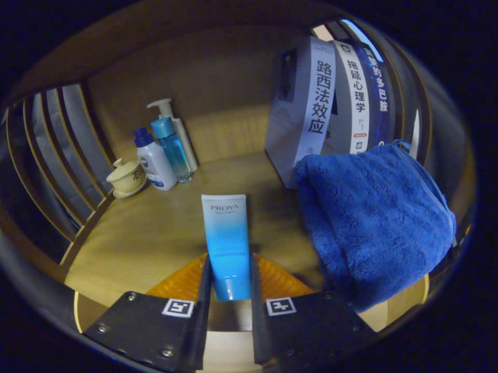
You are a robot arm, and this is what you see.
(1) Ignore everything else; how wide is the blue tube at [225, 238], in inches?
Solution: Approximately 1.2 inches
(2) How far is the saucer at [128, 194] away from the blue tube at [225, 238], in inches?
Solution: Approximately 10.8 inches
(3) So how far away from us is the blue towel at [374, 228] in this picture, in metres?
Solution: Approximately 0.083 metres
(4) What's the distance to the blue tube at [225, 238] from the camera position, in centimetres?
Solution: Approximately 12.4 centimetres
